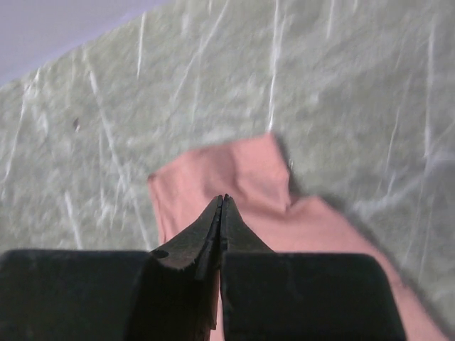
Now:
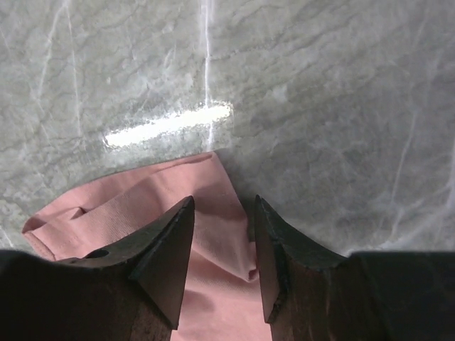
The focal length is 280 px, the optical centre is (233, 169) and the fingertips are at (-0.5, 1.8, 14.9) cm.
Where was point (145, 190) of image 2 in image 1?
[226, 156]
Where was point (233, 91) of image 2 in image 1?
[287, 95]
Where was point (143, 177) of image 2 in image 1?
[226, 148]
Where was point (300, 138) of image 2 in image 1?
[326, 123]
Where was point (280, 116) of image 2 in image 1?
[314, 110]
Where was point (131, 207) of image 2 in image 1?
[216, 166]
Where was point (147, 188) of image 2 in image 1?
[228, 155]
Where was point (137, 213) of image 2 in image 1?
[219, 169]
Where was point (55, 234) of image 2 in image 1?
[165, 185]
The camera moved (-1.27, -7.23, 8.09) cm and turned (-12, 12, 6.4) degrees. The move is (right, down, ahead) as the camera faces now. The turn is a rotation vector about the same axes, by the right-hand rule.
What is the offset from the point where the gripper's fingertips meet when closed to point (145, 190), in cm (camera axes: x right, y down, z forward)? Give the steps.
In image 1: (226, 156)
Lens distortion: small
Without the rotation = (226, 156) rotated by (12, -12, -6.4) degrees = (160, 99)
Shift in y = 99 - 190 = -91 px
Pixels from centre = 99 - 169 = -70 px
Depth = (focal length * move down - pixels from centre * move ahead) / shift = (280 * (-7.23) - (-70) * 8.09) / (-91) = (-2024.4 - (-566.3)) / (-91) = -1458.1 / (-91) = 16.0 cm
Right of the camera = (x - centre x) * depth / focal length = (145 - 233) * 16.0 / 280 = -5.0 cm
Down from the camera = (y - centre y) * depth / focal length = (190 - 169) * 16.0 / 280 = 1.2 cm
From the fingertips = (right, down, depth) - fingertips = (-5.0, 1.2, 16.0) - (-0.5, 1.8, 14.9) = (-4.5, -0.6, 1.1) cm
Is that point where the fingertips would close? maybe
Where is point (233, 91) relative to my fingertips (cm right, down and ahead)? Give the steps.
In image 1: (287, 95)
Lens distortion: small
Without the rotation = (287, 95) rotated by (12, -12, -6.4) degrees = (217, 26)
Shift in y = 26 - 91 = -65 px
Pixels from centre = 26 - 169 = -143 px
Depth = (focal length * move down - pixels from centre * move ahead) / shift = (280 * (-7.23) - (-143) * 8.09) / (-65) = (-2024.4 - (-1156.87)) / (-65) = -867.53 / (-65) = 13.3 cm
Right of the camera = (x - centre x) * depth / focal length = (233 - 233) * 13.3 / 280 = 0.0 cm
Down from the camera = (y - centre y) * depth / focal length = (91 - 169) * 13.3 / 280 = -3.7 cm
From the fingertips = (right, down, depth) - fingertips = (0.0, -3.7, 13.3) - (-0.5, 1.8, 14.9) = (0.5, -5.5, -1.6) cm
Is that point where the fingertips would close? no
